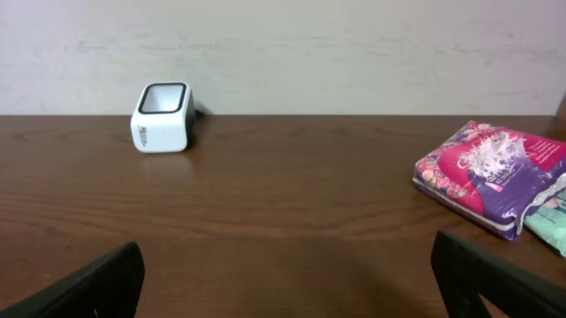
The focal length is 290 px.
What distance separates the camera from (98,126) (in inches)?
22.68

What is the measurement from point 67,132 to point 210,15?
35.8cm

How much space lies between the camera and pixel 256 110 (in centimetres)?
61.1

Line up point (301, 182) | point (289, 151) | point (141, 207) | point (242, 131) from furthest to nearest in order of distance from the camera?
point (242, 131)
point (289, 151)
point (301, 182)
point (141, 207)

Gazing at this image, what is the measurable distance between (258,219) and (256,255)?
0.054m

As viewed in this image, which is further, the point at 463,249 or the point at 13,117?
the point at 13,117

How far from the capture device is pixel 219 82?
1.904 ft

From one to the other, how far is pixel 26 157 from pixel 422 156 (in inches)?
25.94

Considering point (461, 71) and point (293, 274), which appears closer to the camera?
point (293, 274)

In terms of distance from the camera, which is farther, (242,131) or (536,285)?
(242,131)

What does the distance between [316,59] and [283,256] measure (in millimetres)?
393

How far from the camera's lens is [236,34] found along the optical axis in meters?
0.532

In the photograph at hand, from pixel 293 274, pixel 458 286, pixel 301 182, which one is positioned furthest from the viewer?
pixel 301 182

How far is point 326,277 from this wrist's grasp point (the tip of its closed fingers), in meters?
0.204

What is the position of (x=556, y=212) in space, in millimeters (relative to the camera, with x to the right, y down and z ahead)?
(297, 59, 306)

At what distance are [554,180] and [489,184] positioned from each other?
2.21 inches

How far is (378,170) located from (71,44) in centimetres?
61.1

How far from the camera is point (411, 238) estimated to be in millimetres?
318

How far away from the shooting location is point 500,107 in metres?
0.593

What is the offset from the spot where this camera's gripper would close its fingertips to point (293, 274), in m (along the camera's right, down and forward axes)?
(0.013, 0.079, 0.186)

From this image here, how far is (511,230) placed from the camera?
0.965 ft

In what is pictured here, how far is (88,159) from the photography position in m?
0.468

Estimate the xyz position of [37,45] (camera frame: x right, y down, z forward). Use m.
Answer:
(-0.470, -0.218, 0.550)

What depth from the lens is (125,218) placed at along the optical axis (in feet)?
1.143

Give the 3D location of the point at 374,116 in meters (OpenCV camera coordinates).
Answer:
(0.201, -0.089, 0.613)

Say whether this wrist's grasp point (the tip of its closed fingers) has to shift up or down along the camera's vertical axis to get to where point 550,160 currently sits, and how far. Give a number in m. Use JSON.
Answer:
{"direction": "up", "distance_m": 0.032}

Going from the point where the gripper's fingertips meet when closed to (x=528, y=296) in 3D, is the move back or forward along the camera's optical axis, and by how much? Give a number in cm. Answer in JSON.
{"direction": "back", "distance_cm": 3.6}
